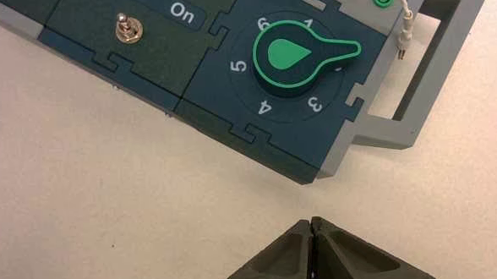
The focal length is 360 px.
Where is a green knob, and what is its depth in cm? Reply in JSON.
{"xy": [294, 57], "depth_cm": 21.2}
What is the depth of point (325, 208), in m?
0.32
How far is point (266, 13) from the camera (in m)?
0.23
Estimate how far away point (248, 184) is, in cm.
31.4
